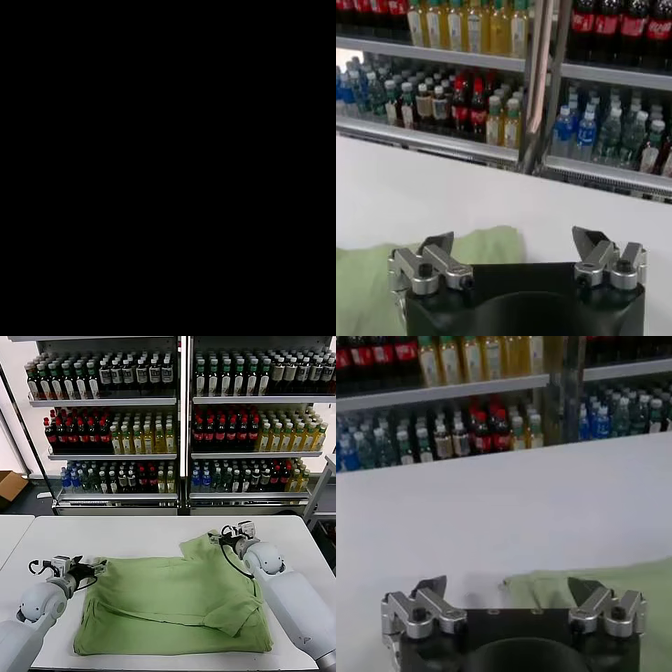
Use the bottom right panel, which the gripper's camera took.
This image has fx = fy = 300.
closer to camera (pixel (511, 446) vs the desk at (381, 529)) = desk at (381, 529)
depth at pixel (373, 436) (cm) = 110
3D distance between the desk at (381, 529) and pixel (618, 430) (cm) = 114
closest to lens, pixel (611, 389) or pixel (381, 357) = pixel (381, 357)
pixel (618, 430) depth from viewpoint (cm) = 123
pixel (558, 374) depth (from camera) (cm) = 102
